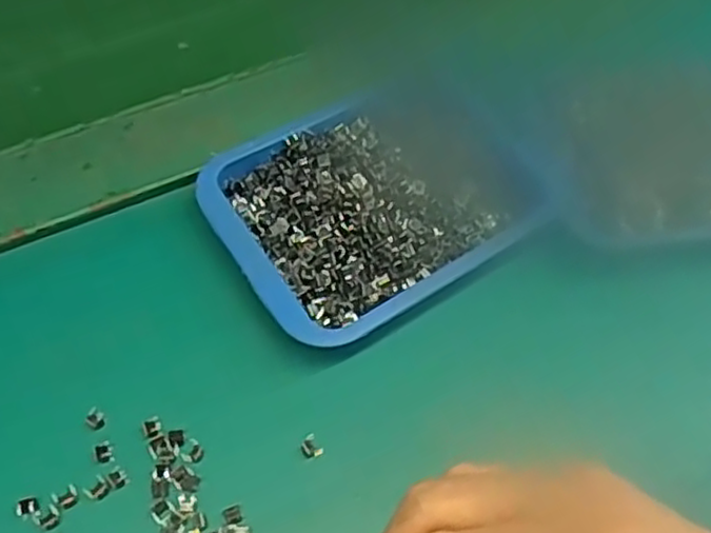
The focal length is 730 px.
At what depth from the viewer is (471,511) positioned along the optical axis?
0.635ft

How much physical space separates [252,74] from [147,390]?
0.627 feet

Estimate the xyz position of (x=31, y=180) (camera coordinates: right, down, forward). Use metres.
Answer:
(-0.160, -0.042, 0.365)

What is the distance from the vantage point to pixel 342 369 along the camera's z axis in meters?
0.329

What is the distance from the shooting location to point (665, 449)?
1.053 ft

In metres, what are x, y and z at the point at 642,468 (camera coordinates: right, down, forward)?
(0.125, 0.088, 0.315)

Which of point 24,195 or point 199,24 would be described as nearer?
point 24,195

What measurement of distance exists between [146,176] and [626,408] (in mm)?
258

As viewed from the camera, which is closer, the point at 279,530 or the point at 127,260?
the point at 279,530

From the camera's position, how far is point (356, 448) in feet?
1.023

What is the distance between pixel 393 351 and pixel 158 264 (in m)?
0.122

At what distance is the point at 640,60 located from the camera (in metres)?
0.758

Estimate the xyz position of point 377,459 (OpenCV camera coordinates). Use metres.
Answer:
(0.009, 0.082, 0.311)

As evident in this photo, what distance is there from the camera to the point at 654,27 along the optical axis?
2.428 ft

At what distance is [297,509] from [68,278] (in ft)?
0.501

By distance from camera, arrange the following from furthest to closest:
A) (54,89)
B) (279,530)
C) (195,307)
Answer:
(54,89)
(195,307)
(279,530)

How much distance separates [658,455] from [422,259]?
136 mm

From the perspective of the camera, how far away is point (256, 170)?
14.31 inches

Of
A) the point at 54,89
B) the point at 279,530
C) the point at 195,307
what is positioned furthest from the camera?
the point at 54,89

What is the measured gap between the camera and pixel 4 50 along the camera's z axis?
423 mm

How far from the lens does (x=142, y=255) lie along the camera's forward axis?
0.358m

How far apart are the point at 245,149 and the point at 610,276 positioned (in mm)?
192

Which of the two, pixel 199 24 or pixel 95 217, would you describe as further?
pixel 199 24
